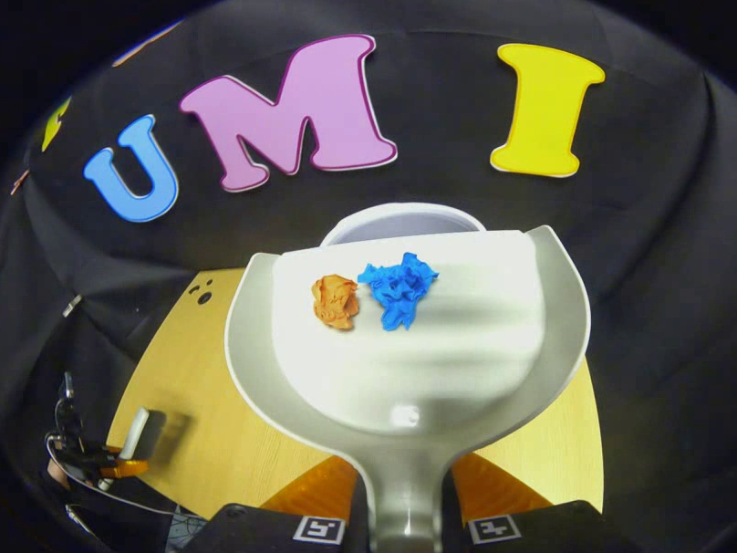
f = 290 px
Operator: Test: the orange scrap at (x=335, y=300) width greater than 4cm?
a: No
b: Yes
Robot: a
Operator: What's the range from the camera to the orange scrap at (x=335, y=300)?
a: 28.1cm
b: 16.5cm
Robot: b
Operator: What's the distance to the dustpan at (x=456, y=364) from the camera position?
a: 10.3cm
b: 34.8cm
c: 23.2cm
d: 15.4cm
Robot: d
Operator: What is the distance between the camera and the blue scrap at (x=397, y=289)?
a: 34.9cm
b: 8.1cm
c: 16.8cm
Robot: c
